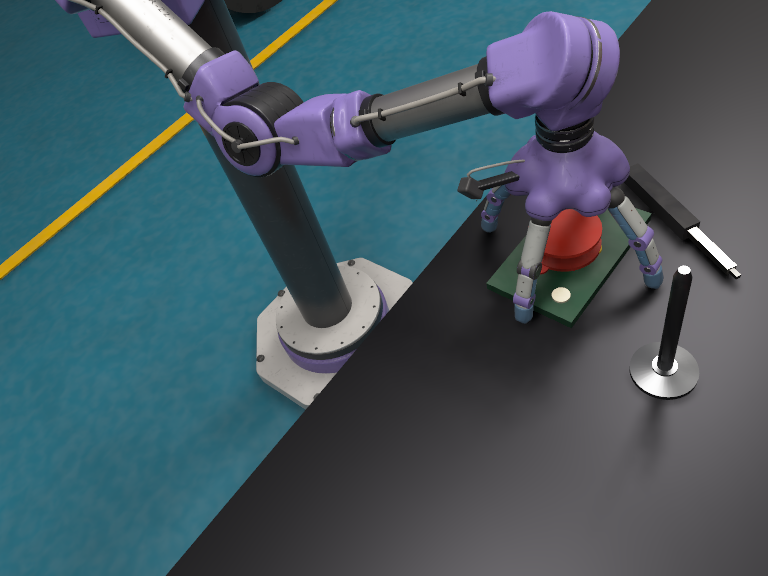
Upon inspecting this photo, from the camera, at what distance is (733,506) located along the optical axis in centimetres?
61.1

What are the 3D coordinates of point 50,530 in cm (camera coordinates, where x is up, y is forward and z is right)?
(-66.9, 178.7, -92.0)

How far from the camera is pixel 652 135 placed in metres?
0.941

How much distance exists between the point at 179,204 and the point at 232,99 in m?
1.868

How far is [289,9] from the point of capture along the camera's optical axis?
3398 mm

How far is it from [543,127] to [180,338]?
1707 millimetres

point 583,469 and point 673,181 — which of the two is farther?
point 673,181

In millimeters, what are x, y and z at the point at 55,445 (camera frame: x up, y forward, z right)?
(-478, 1965, -997)

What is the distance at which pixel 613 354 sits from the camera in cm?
73.7

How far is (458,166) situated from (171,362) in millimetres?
1198

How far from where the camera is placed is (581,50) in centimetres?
58.2

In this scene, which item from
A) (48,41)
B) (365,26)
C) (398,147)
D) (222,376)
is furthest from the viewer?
(48,41)

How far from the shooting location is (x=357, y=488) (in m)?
0.705

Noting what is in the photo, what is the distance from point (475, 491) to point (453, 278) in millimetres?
290

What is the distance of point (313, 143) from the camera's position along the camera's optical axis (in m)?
0.778

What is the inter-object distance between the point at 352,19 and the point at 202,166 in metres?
1.124

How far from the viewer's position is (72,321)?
2.288 m

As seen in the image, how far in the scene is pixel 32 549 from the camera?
1.763m

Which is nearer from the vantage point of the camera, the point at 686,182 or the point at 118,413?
the point at 686,182

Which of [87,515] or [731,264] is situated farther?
[87,515]

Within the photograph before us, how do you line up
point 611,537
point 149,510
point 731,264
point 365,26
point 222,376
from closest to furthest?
point 611,537 → point 731,264 → point 149,510 → point 222,376 → point 365,26

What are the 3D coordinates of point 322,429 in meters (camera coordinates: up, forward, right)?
(-0.166, 0.760, -0.072)

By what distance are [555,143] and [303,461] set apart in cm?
44.5
